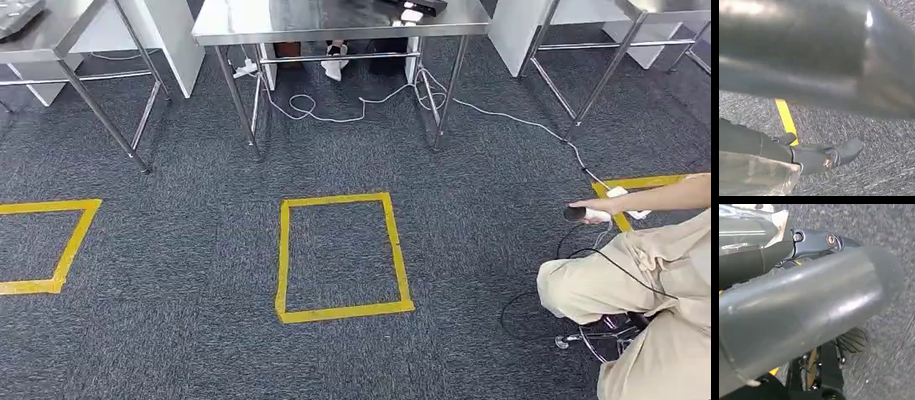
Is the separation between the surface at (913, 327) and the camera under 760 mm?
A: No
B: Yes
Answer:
B
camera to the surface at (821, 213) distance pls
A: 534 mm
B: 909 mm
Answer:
A
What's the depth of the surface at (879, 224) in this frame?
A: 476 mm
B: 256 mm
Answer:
A
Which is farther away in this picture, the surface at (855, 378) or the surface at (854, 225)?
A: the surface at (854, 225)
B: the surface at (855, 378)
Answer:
B
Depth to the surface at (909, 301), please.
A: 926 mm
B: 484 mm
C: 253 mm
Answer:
B
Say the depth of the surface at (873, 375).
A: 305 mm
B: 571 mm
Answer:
B
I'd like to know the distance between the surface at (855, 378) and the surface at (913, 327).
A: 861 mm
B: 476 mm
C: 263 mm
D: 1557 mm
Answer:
C
